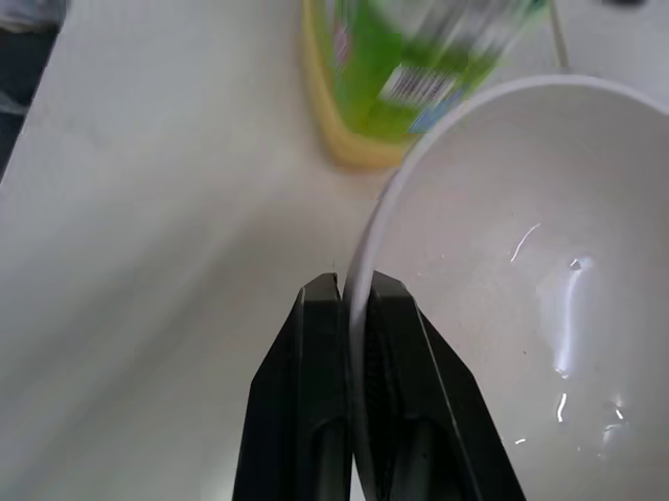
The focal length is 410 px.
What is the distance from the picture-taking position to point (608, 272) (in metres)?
0.139

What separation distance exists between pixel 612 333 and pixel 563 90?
0.091 meters

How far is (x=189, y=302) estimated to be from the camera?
0.680ft

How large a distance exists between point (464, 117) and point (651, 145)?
0.224 feet

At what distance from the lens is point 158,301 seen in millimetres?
204

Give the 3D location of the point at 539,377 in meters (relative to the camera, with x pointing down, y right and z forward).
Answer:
(0.043, 0.071, 0.138)

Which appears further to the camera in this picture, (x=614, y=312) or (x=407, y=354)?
(x=614, y=312)

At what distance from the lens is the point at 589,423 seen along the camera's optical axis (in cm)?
13.7

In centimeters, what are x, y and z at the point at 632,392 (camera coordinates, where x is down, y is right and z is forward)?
(4.9, 10.3, 13.8)

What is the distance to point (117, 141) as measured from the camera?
0.733ft

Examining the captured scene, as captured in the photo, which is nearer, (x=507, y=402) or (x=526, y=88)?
(x=526, y=88)

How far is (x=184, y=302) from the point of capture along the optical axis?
0.207m

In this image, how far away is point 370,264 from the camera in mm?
77

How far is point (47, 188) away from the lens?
7.91 inches

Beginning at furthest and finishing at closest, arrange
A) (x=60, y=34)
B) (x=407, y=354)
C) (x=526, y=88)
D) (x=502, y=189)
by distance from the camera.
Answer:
1. (x=60, y=34)
2. (x=502, y=189)
3. (x=526, y=88)
4. (x=407, y=354)

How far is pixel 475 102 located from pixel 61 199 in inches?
7.92

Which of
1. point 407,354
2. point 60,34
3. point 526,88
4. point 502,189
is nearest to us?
point 407,354

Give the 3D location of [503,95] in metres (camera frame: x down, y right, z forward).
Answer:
(-0.033, 0.038, 0.088)

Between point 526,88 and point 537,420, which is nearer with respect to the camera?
point 526,88

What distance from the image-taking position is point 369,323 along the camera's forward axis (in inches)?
2.96

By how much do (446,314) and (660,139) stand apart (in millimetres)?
76

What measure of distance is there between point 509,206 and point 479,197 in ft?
0.041

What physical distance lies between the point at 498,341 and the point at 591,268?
0.136ft
